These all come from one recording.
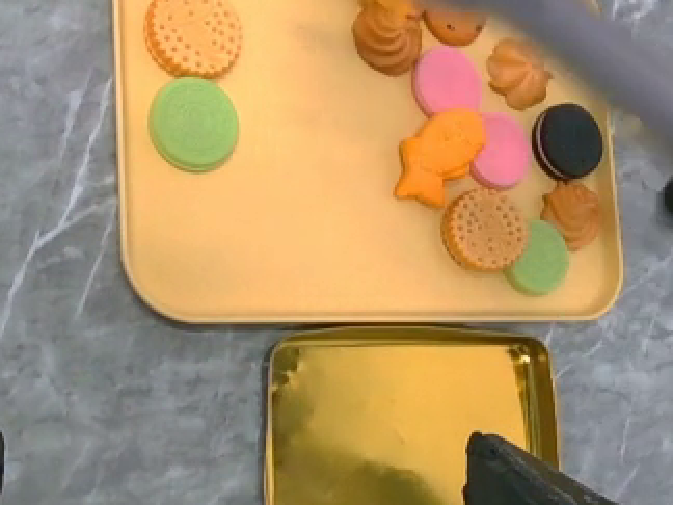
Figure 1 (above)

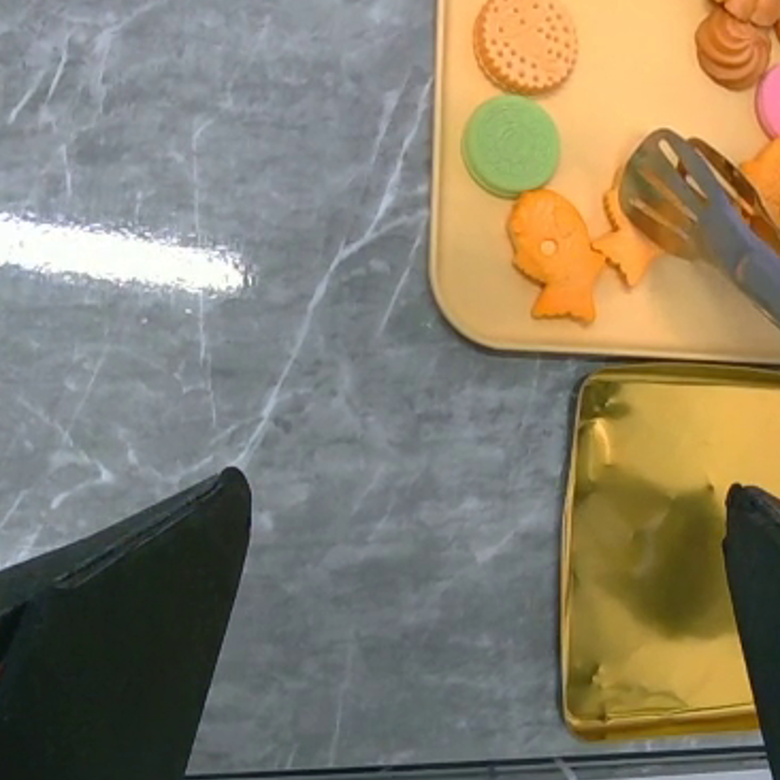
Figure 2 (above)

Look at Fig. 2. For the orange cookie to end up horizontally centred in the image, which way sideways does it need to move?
left
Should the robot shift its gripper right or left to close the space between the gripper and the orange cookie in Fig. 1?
left
